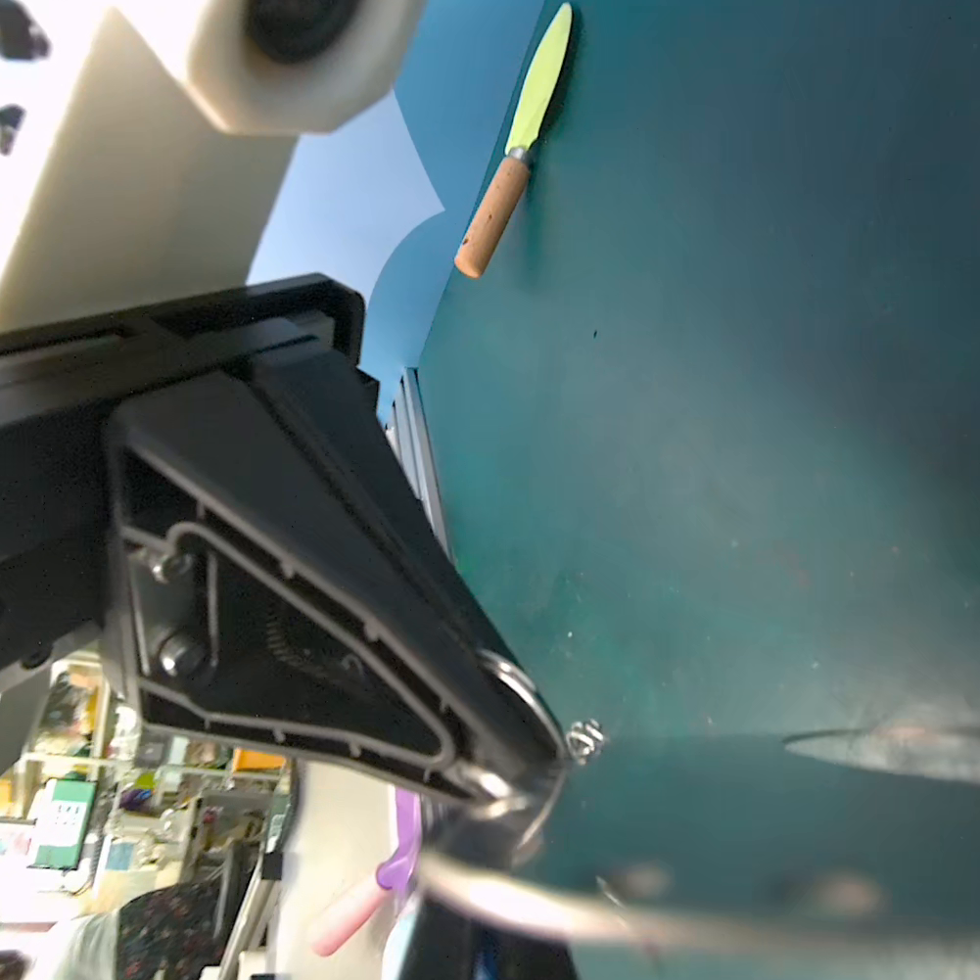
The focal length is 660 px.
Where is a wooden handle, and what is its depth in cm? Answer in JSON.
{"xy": [512, 177], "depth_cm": 46.9}
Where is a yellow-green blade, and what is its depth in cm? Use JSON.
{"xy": [544, 68], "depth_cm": 47.9}
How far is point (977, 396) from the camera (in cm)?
14.9
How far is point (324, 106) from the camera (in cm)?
8.9
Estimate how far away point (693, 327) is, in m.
0.255
